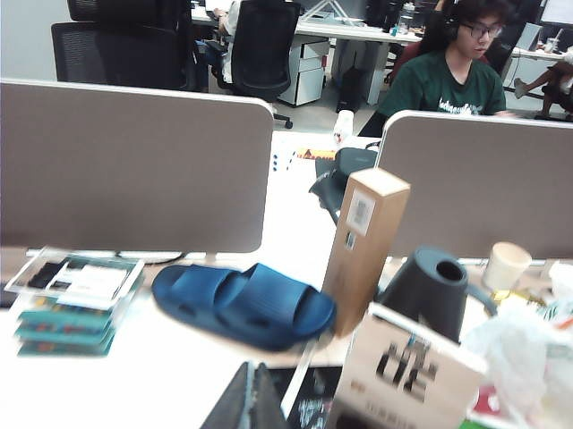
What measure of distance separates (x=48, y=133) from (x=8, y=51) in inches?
96.68

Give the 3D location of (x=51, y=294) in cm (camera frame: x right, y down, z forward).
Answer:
(-36.5, 12.4, 62.2)

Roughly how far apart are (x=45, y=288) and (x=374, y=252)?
0.51 m

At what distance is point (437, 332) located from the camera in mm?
617

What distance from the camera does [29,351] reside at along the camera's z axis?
61.4cm

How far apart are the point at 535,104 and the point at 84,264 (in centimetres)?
442.3

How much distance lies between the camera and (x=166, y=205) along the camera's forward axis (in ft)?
2.45

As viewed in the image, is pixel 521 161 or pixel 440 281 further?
pixel 521 161

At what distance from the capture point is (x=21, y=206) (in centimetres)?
71.0

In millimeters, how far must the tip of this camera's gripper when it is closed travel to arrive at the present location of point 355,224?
517

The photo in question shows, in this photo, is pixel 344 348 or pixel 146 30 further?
pixel 146 30

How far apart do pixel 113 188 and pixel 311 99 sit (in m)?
3.71

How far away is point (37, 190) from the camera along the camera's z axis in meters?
0.70

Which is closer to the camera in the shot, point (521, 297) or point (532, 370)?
point (532, 370)

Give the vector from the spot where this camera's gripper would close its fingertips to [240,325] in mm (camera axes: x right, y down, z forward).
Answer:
(-72, 142, 550)

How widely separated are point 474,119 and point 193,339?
60.5 centimetres

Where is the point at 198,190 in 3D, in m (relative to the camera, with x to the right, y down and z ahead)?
(-0.169, -0.040, 0.736)

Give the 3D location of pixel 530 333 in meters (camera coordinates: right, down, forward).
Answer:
(0.314, 0.159, 0.538)

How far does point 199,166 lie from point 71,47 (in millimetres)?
1378

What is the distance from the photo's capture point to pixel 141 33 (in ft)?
5.76

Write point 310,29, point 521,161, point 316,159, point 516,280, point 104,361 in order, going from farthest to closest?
1. point 310,29
2. point 316,159
3. point 516,280
4. point 521,161
5. point 104,361

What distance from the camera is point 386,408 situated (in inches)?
17.20

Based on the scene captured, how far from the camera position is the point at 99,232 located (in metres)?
0.76

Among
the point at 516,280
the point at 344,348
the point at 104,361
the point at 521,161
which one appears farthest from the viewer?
the point at 516,280

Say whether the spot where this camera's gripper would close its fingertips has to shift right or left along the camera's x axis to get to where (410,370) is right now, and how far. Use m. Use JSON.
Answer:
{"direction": "right", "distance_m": 0.126}

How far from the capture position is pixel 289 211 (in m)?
1.03

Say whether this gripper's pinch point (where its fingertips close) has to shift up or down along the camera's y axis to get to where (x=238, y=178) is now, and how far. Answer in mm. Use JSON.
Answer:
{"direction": "up", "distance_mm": 100}
